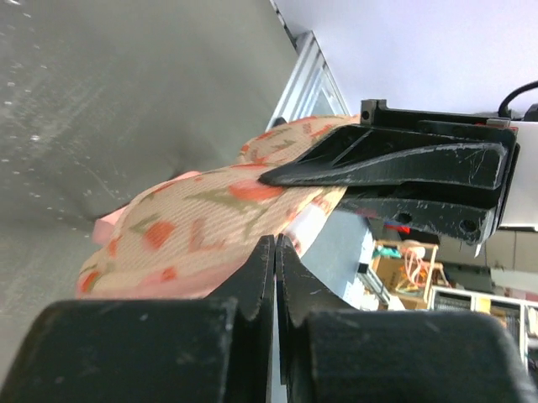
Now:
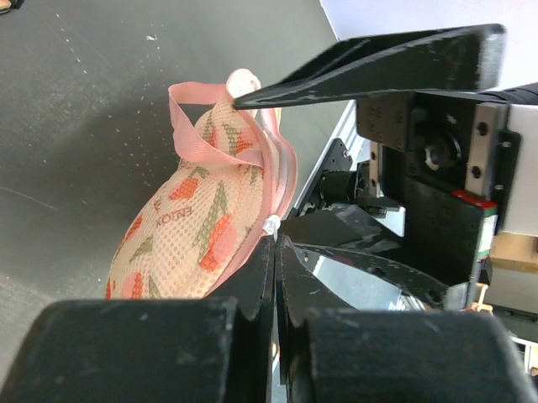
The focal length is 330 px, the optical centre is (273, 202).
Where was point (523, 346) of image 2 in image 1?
[469, 297]
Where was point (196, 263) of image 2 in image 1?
hidden
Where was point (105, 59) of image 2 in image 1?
out of view
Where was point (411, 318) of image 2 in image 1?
on the gripper
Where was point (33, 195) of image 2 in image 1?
out of view
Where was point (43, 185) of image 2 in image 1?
out of view
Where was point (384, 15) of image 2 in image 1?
out of view
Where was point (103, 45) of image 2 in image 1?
out of view
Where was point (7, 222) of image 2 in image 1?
out of view
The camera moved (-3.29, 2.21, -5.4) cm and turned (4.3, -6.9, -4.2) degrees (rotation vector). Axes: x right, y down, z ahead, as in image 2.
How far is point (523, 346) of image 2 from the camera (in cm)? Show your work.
Same point in image 1: (469, 297)
Lens distortion: small
Corrected for the turn = (469, 297) rotated by (-4.3, 6.9, 4.2) degrees = (524, 351)
Parallax in y = 351 - 346 = 5 px, too small to triangulate
Depth by eye ≈ 300.9 cm
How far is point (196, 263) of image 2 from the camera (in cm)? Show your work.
Same point in image 1: hidden, so can't triangulate
Depth by eye ≈ 17.6 cm
